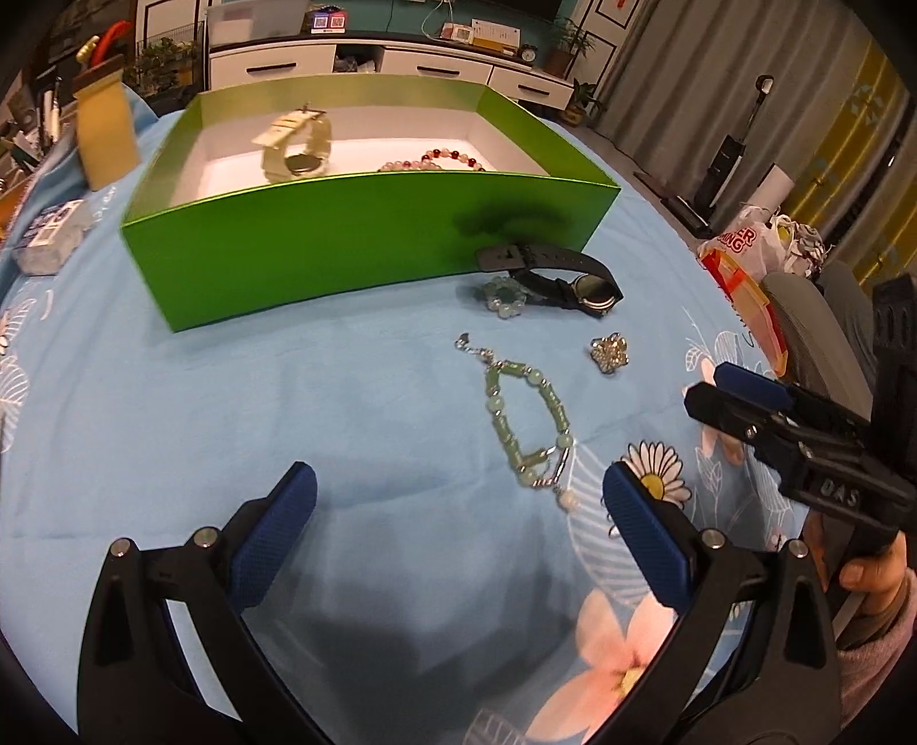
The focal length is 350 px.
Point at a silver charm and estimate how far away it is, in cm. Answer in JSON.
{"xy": [609, 354], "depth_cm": 19.6}
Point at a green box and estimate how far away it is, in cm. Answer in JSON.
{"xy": [367, 230], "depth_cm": 15.1}
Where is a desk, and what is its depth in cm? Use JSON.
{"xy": [287, 402], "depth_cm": 14.2}
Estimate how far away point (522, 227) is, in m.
0.19
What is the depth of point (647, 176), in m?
1.82
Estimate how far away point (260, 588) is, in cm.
6.3
